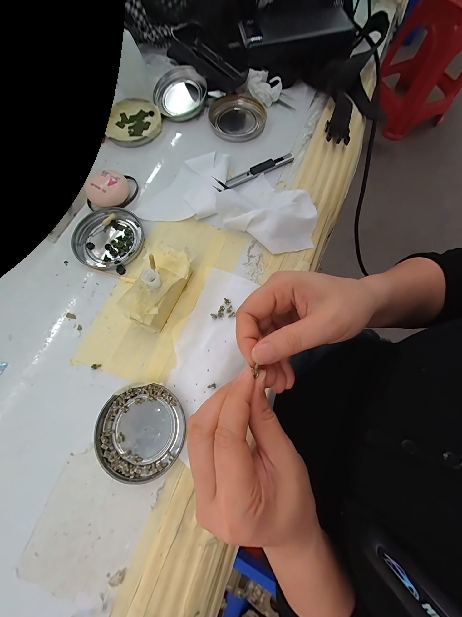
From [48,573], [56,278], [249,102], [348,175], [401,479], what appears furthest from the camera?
[249,102]

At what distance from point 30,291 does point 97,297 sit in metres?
0.075

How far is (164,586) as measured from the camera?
0.564ft

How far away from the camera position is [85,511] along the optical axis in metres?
0.193

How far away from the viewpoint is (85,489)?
19.7 centimetres

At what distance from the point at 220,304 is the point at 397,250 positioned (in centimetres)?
141.3

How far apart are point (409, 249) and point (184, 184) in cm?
143.2

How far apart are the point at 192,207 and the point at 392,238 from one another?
134.4cm

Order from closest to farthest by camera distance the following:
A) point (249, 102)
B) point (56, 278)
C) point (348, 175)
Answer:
point (56, 278) → point (348, 175) → point (249, 102)

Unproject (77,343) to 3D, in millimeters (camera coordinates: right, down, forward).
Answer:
(-159, 37, 232)

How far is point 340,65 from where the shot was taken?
12.16 inches

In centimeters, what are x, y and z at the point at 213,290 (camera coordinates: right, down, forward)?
(-1.9, -2.0, 24.6)

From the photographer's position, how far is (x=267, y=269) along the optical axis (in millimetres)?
253

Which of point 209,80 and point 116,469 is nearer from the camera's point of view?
point 116,469

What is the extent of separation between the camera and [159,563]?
176 mm

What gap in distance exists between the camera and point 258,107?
31.9 centimetres

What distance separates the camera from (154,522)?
0.615 ft

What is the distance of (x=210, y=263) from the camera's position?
0.838 feet

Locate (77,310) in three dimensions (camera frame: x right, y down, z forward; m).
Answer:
(-0.167, 0.003, 0.244)

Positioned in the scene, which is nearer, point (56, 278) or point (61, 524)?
point (61, 524)

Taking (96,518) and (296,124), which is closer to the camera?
(96,518)

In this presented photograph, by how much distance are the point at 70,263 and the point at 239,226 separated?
200mm

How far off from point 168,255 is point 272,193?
0.158 metres
